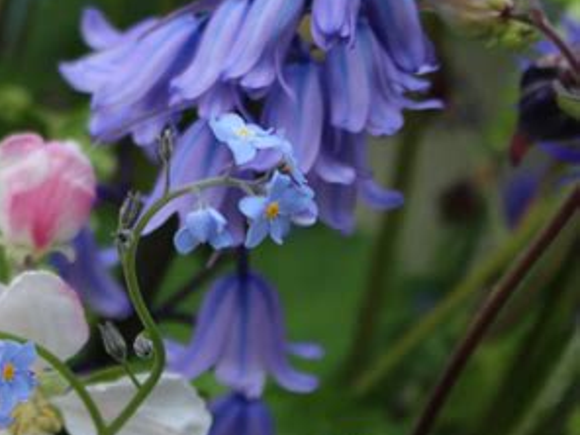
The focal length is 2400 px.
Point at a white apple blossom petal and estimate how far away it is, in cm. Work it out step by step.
Position in the image: (147, 424)
Endpoints: (63, 418), (208, 424)
Apparent span = sqrt((208 - 63)**2 + (424 - 418)**2) = 145 px
Actual span ~ 2.0 cm
Distance from the camera = focal length * actual span / apparent span = 2400 * 2.0 / 145 = 33.1 cm
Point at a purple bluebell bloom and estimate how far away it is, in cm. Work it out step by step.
Position in the image: (243, 339)
Endpoints: (196, 316), (318, 383)
Apparent span = sqrt((318 - 196)**2 + (383 - 316)**2) = 139 px
Actual span ~ 2.1 cm
Distance from the camera = focal length * actual span / apparent span = 2400 * 2.1 / 139 = 36.3 cm
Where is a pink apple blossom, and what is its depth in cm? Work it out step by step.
Position in the image: (40, 191)
Endpoints: (38, 136), (42, 251)
Apparent span = sqrt((42 - 38)**2 + (251 - 136)**2) = 115 px
Actual span ~ 1.6 cm
Distance from the camera = focal length * actual span / apparent span = 2400 * 1.6 / 115 = 33.4 cm
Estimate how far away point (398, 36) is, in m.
0.335
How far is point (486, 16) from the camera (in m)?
0.339
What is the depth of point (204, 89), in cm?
33.2
